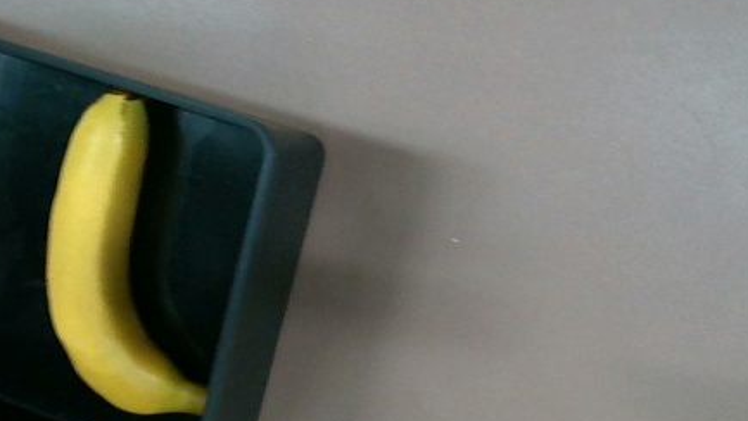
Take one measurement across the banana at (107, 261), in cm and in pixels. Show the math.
Actual size ≈ 16.3 cm
Edges: (78, 122), (140, 412)
Size in the image = √((140 - 78)² + (412 - 122)²) = 297 px
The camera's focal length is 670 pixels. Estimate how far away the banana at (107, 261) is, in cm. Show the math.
Distance from the camera = focal length · actual size / size in the image = 670 · 16.3 / 297 = 36.8 cm
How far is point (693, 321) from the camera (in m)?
0.350
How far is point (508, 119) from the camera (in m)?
0.352
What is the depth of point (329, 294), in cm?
38.3
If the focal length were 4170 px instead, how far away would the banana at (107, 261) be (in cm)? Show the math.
Distance from the camera = focal length · actual size / size in the image = 4170 · 16.3 / 297 = 228.9 cm
